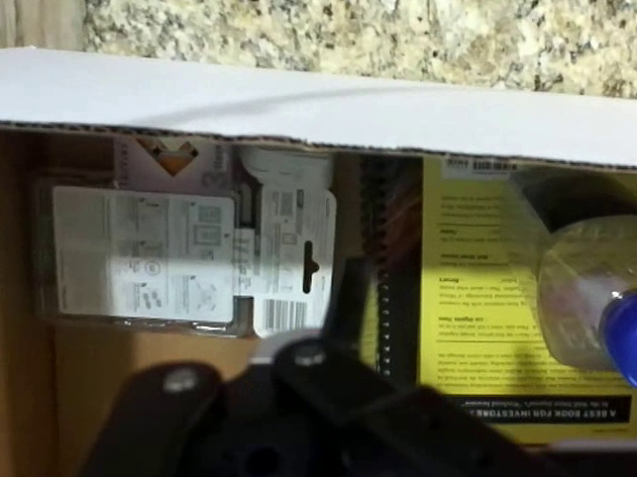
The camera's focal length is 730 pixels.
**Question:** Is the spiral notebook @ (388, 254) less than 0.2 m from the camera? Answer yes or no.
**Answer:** No.

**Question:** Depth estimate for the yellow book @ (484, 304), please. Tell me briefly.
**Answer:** The camera sees the yellow book @ (484, 304) at a depth of 0.425 m.

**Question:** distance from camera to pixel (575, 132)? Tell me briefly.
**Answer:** The distance between the lens and pixel (575, 132) is 0.241 m.

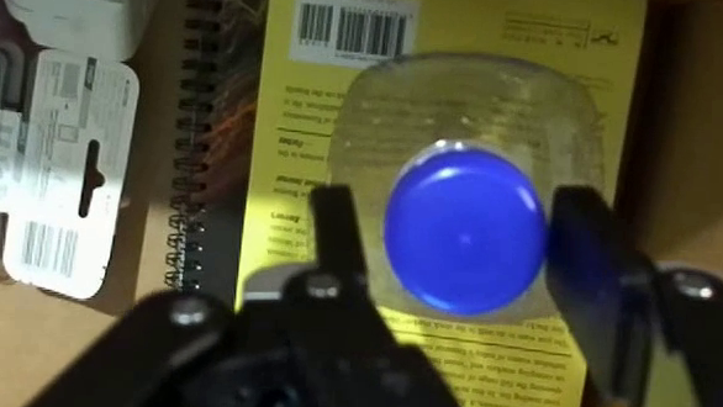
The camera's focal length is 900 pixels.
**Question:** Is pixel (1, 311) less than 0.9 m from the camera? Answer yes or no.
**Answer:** Yes.

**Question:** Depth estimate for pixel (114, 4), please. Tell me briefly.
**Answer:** The camera sees pixel (114, 4) at a depth of 0.326 m.

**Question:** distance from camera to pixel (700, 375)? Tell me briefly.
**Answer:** The distance between the lens and pixel (700, 375) is 0.103 m.

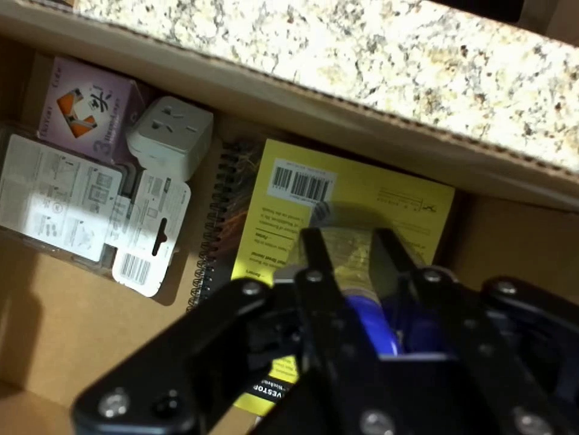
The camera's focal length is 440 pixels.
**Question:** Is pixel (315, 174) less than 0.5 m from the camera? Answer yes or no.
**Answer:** Yes.

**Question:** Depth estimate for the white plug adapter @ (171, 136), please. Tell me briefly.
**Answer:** The camera sees the white plug adapter @ (171, 136) at a depth of 0.323 m.

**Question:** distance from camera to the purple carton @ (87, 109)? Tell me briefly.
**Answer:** The distance between the lens and the purple carton @ (87, 109) is 0.316 m.

